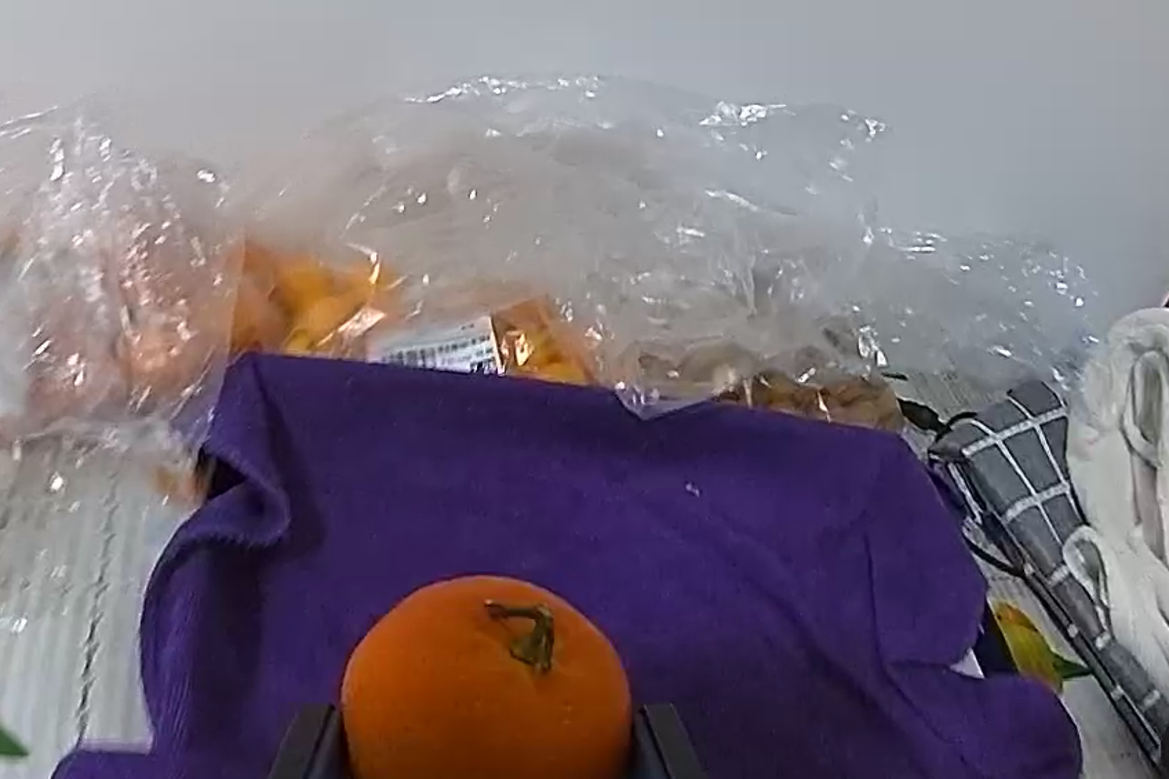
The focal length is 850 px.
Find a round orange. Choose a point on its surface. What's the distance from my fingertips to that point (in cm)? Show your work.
Where the fingertips would meet: at (484, 733), depth ≈ 13.1 cm
Round orange: at (487, 702), depth ≈ 10.5 cm
Forward = object depth - fingertip depth = 10.5 - 13.1 = -2.6 cm
Right of the fingertips ≈ 0.0 cm
Down from the fingertips ≈ -1.1 cm
Straight-line distance = √(forward² + right² + down²) = √((-2.6)² + 0.0² + (-1.1)²) = 2.8 cm
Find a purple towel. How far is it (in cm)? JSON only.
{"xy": [778, 578], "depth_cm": 35.2}
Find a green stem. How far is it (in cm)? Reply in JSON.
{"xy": [534, 647], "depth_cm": 11.0}
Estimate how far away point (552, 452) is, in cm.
37.2
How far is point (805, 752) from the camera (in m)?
0.299
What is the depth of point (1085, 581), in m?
0.364
